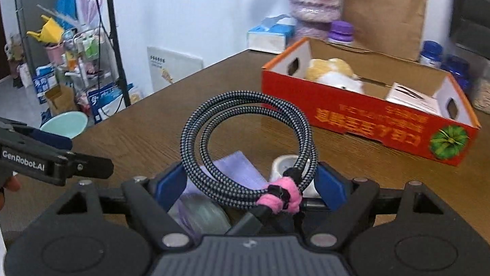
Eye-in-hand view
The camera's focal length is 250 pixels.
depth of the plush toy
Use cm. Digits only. 40.2
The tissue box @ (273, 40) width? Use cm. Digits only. 6.7
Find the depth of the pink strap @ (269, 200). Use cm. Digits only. 11.0
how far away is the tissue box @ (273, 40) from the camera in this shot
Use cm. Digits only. 61.6
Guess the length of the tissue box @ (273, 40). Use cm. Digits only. 10.9
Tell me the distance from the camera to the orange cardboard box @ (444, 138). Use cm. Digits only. 25.9
